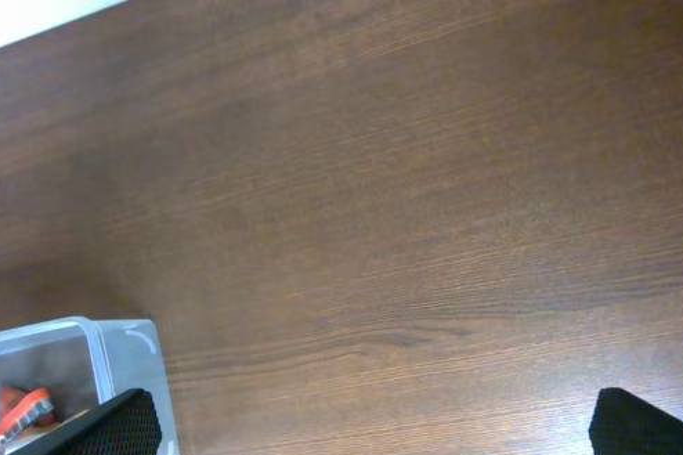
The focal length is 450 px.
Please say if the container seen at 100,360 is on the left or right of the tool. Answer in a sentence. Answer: Measured against the claw, the container seen at 100,360 lies left.
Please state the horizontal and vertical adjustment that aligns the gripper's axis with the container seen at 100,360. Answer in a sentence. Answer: In gripper coordinates, pointing the fingers straight at the container seen at 100,360 calls for a shift of 8.6 in to the left and 6.4 in down.
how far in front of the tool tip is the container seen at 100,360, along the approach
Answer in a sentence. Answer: Along the tool axis, the container seen at 100,360 sits beyond the tool tip by 8.5 in.
